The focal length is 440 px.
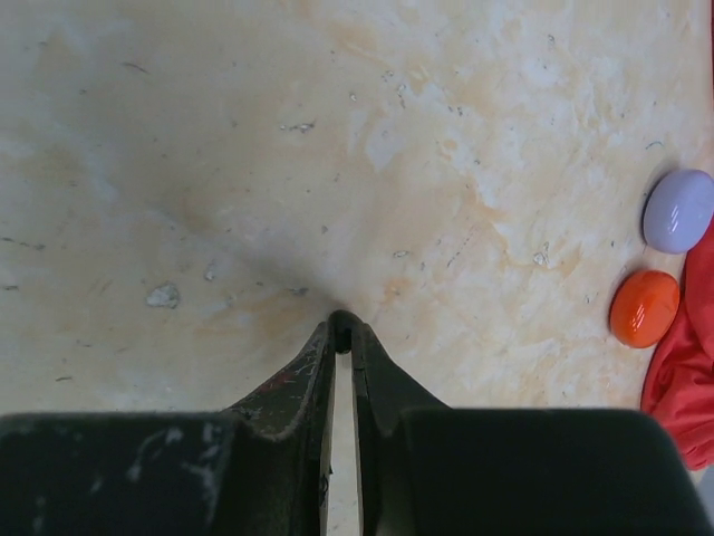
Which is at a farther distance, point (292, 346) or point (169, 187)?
point (292, 346)

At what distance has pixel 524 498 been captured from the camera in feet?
0.098

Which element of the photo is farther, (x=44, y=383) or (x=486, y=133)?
(x=486, y=133)

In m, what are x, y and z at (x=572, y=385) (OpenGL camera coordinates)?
(0.133, -0.070, -0.267)

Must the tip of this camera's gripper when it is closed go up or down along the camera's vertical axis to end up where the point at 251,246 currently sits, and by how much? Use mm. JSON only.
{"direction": "up", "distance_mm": 28}

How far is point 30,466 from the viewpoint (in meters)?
0.031

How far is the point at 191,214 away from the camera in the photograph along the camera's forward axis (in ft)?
0.411

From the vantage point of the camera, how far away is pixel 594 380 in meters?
0.279

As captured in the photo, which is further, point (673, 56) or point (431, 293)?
point (673, 56)

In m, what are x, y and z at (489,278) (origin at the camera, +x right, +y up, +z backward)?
(0.060, -0.003, -0.199)

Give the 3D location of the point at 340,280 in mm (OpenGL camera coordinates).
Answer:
(-6, -3, -158)

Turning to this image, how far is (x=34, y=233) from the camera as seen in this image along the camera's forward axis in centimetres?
10.7

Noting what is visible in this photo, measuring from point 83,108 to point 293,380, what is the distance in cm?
8.3

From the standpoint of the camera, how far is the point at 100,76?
10.5 centimetres

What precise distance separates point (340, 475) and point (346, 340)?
67 millimetres

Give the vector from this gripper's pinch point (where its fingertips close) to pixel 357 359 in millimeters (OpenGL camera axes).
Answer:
(4, -2, 39)

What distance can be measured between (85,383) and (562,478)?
13.2 cm

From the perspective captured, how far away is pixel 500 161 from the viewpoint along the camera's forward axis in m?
0.182

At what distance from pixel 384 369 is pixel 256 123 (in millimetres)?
79

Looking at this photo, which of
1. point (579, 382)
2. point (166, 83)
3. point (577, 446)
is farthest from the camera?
point (579, 382)

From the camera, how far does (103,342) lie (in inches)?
4.83

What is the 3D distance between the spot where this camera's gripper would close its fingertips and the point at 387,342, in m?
0.034

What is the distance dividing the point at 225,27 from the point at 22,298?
0.088 metres

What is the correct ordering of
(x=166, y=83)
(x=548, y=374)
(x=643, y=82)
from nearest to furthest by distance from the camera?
(x=166, y=83), (x=643, y=82), (x=548, y=374)

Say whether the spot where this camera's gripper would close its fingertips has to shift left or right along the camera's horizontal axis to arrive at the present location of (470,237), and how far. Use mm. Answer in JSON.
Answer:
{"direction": "right", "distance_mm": 52}

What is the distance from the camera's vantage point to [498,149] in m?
0.179

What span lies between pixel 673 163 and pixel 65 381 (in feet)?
1.029
